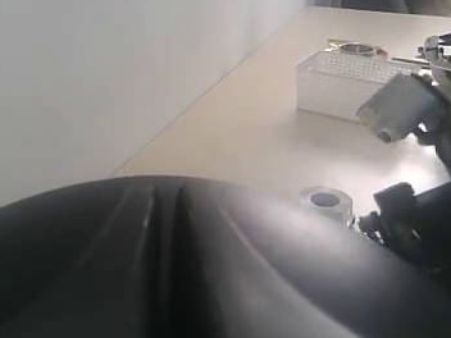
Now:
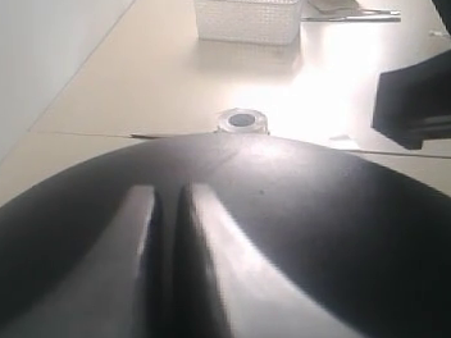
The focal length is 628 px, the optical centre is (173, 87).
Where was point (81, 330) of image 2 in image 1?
on the gripper
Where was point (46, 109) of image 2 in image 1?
[131, 158]
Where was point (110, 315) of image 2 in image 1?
on the gripper
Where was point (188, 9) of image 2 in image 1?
[293, 79]
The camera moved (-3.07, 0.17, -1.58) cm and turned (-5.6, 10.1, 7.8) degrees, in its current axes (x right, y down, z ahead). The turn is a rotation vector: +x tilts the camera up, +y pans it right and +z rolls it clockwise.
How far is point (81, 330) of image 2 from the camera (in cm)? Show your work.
In image 1: it moves with the camera, so can't triangulate
Estimated depth ≈ 6.7 cm
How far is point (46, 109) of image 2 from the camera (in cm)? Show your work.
In image 1: (131, 158)
Lens distortion: small
Without the rotation = (131, 158) rotated by (5.6, -10.1, -7.8) degrees = (24, 110)
Parallax in x = 24 - 46 = -22 px
Pixels from centre = 24 - 173 = -149 px
Depth = (focal length · move right - pixels from centre · move ahead) / parallax = (628 · (-3.07) - (-149) · (-1.58)) / (-22) = (-1927.96 - 235.42) / (-22) = -2163.38 / (-22) = 98.3 cm
